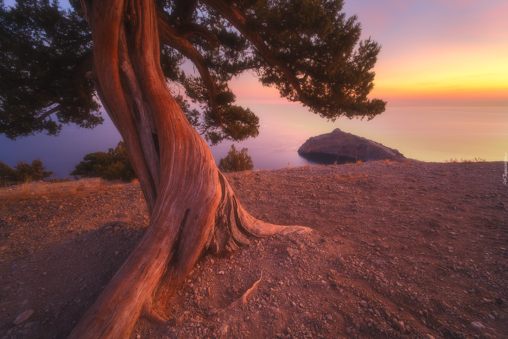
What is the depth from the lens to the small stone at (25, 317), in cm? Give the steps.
Opposite edges: (13, 323), (33, 310)
Physical span parallel to the image plane ≈ 25.4 cm
Span in the image = √((33 - 13)² + (323 - 310)²) = 24 px
Focal length ≈ 210 px
Depth = focal length · physical span / span in the image = 210 · 25.4 / 24 = 222.2 cm
